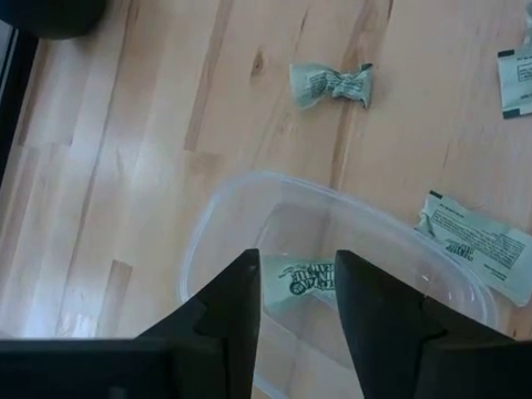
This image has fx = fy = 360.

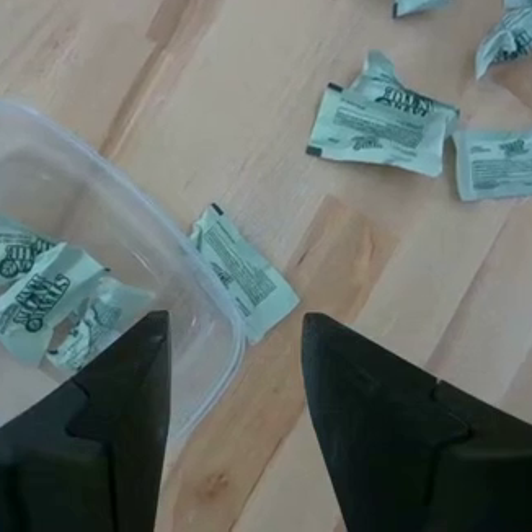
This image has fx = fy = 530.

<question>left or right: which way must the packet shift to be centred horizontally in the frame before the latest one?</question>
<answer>left</answer>
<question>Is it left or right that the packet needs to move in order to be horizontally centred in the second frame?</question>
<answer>left</answer>
